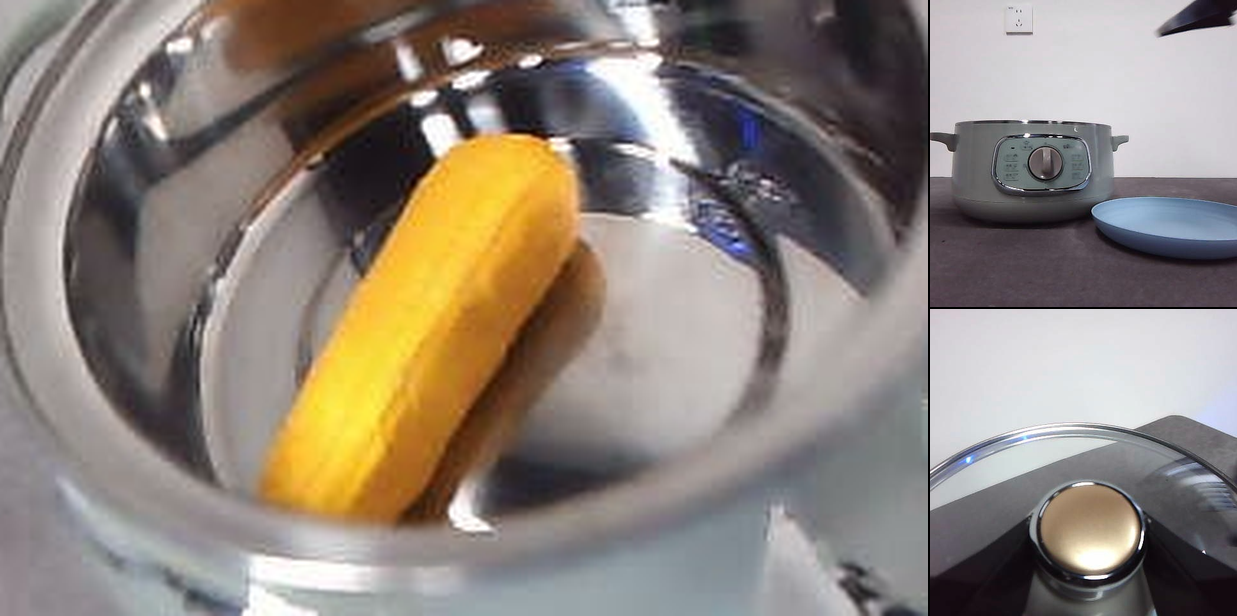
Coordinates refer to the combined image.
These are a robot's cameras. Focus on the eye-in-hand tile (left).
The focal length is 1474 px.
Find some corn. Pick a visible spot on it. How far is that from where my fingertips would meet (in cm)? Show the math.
Where the fingertips would meet: pixel (264, 585), depth ≈ 13.4 cm
Corn: pixel (428, 329), depth ≈ 36.3 cm
Forward = object depth - fingertip depth = 36.3 - 13.4 = 22.9 cm
Right of the fingertips ≈ 4.0 cm
Down from the fingertips ≈ -1.9 cm
Total distance = sqrt(forward^2 + right^2 + down^2) = sqrt(22.9^2 + 4.0^2 + (-1.9)^2) = 23.3 cm
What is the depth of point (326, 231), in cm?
43.8
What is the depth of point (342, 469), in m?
0.35
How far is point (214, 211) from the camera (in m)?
0.42
